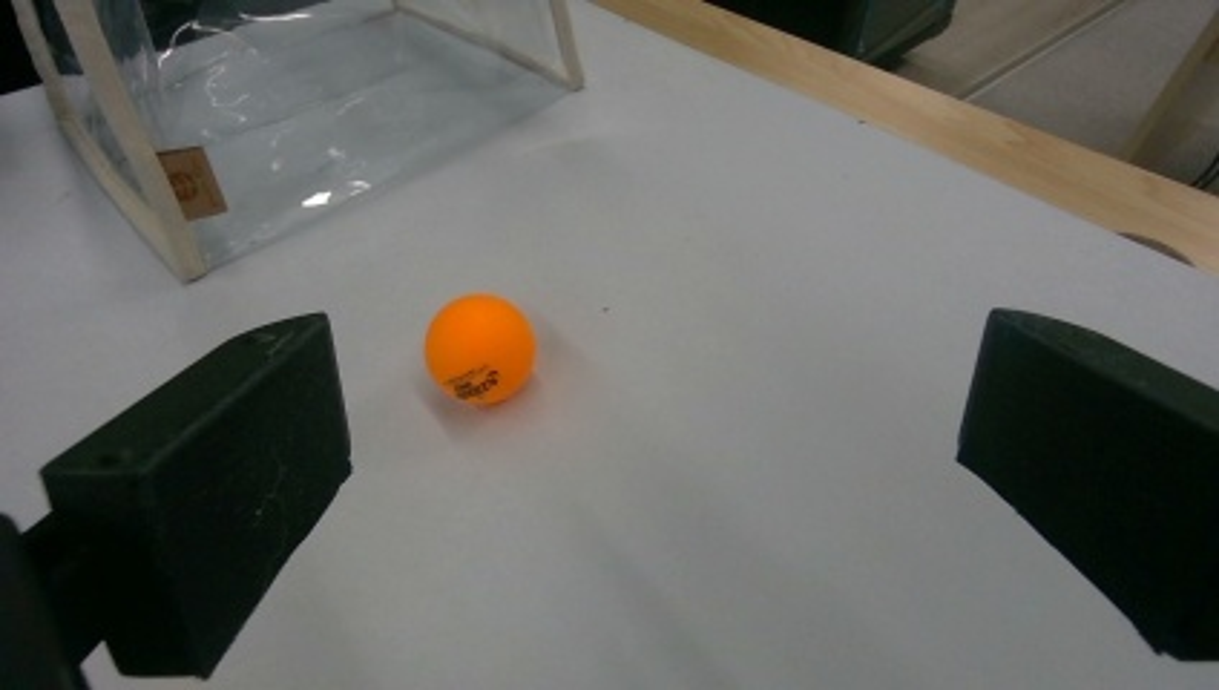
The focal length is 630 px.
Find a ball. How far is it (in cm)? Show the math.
Location: (481, 349)
Edge pixels: (481, 294), (481, 406)
Apparent size = 406 − 294 = 112 px
True size ≈ 4.0 cm
Depth = focal length × true size / apparent size = 630 × 4.0 / 112 = 22.5 cm
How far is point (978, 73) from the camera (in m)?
1.715
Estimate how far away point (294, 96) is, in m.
0.398
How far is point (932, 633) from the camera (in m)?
0.179
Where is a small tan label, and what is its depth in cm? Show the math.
Location: (191, 182)
Edge pixels: (180, 151), (207, 217)
Apparent size = √((207 − 180)² + (217 − 151)²) = 71 px
True size ≈ 2.9 cm
Depth = focal length × true size / apparent size = 630 × 2.9 / 71 = 25.7 cm
